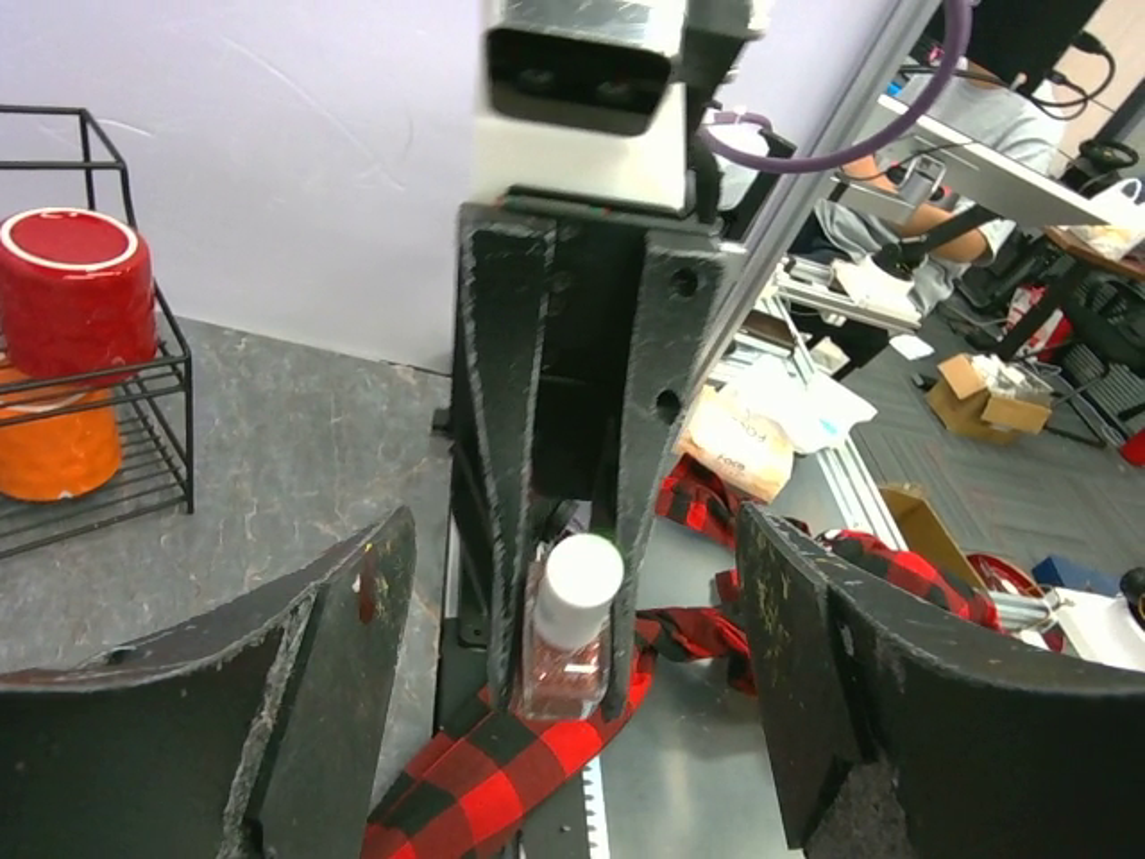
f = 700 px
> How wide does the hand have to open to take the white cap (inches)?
0.6
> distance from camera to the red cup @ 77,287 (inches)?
16.5
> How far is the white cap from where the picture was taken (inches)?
5.6
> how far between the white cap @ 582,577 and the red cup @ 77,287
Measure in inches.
16.9
